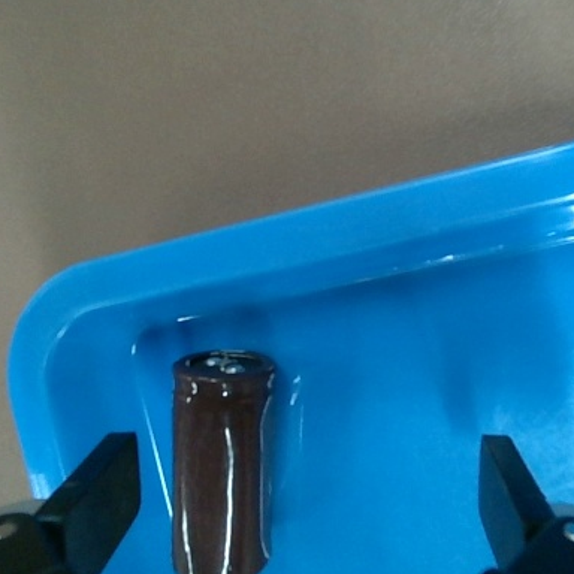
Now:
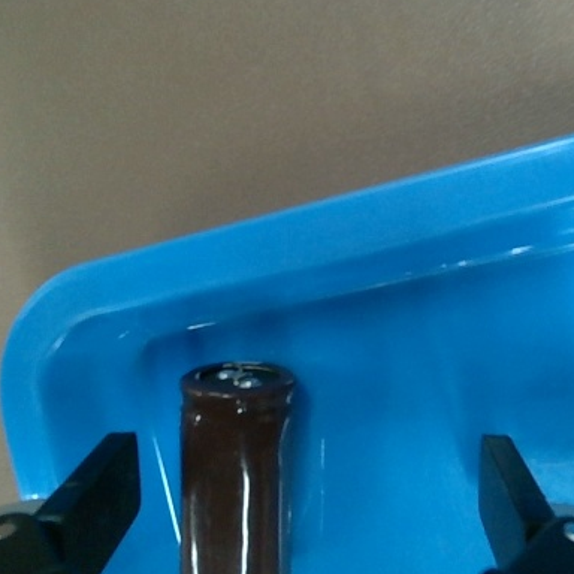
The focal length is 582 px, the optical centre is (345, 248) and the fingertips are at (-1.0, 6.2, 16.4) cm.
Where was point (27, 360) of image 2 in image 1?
[33, 349]
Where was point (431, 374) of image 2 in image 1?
[409, 361]
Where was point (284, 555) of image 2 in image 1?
[265, 524]
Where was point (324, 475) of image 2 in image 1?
[303, 450]
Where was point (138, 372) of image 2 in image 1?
[134, 359]
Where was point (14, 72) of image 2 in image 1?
[16, 81]
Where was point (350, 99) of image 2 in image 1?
[326, 114]
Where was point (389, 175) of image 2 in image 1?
[364, 184]
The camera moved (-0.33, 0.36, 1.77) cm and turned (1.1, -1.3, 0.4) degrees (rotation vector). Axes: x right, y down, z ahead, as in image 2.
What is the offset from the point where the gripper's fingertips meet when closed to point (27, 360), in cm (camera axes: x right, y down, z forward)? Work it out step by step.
Match in image 1: (33, 349)
Lens distortion: small
With the camera's turn undone = (33, 349) rotated by (-1.1, 1.3, -0.4) degrees = (49, 361)
Shift in x = 49 − 27 = 22 px
Pixels from centre = 49 − 345 = -296 px
Depth = (focal length × move right − pixels from centre × move ahead) ÷ shift = (582 × (-0.33) − (-296) × 1.77) ÷ 22 = (-192.06 − (-523.92)) ÷ 22 = 331.86 ÷ 22 = 15.1 cm
Right of the camera = (x − centre x) × depth ÷ focal length = (27 − 345) × 15.1 ÷ 582 = -8.3 cm
Down from the camera = (y − centre y) × depth ÷ focal length = (360 − 248) × 15.1 ÷ 582 = 2.9 cm
From the fingertips = (right, down, depth) − fingertips = (-8.3, 2.9, 15.1) − (-1.0, 6.2, 16.4) = (-7.3, -3.3, -1.3) cm
Is that point where the fingertips would close? no
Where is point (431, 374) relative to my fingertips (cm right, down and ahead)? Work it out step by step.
Match in image 1: (409, 361)
Lens distortion: small
With the camera's turn undone = (409, 361) rotated by (-1.1, 1.3, -0.4) degrees = (424, 372)
Shift in x = 424 − 431 = -7 px, too small to triangulate
Estimated depth ≈ 15.3 cm
Right of the camera = (x − centre x) × depth ÷ focal length = (431 − 345) × 15.3 ÷ 582 = 2.3 cm
Down from the camera = (y − centre y) × depth ÷ focal length = (374 − 248) × 15.3 ÷ 582 = 3.3 cm
From the fingertips = (right, down, depth) − fingertips = (2.3, 3.3, 15.3) − (-1.0, 6.2, 16.4) = (3.3, -2.9, -1.1) cm
Is that point where the fingertips would close? no
